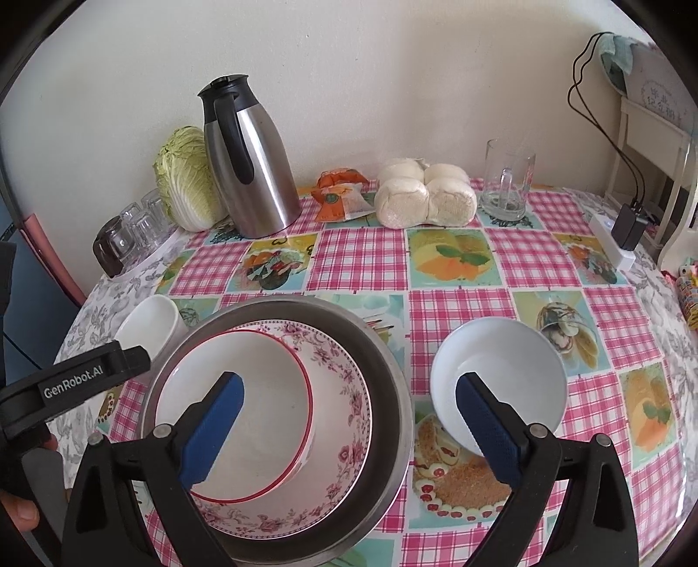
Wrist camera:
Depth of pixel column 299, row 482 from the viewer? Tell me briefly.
Around 16.1 centimeters.
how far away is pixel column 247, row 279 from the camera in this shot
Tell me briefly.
35.8 centimeters or so.
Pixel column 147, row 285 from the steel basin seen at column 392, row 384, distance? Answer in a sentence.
They're about 48.4 centimeters apart.
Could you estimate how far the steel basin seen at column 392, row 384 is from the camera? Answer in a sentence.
It's about 17.4 centimeters away.
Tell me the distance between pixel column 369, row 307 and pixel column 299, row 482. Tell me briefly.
Best guess: 19.4 centimeters.
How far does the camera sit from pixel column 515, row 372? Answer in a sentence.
It's about 18.9 centimeters away.
